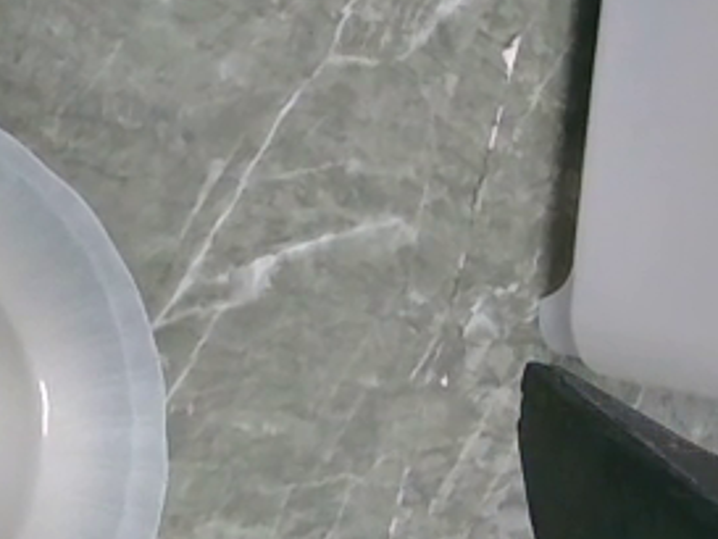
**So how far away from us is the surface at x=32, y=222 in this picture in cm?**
28.3

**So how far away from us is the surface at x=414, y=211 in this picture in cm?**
46.0

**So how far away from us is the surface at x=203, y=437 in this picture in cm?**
38.0

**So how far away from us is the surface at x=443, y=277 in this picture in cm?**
47.6

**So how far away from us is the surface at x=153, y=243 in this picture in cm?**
36.2

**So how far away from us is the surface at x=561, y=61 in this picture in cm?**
53.9

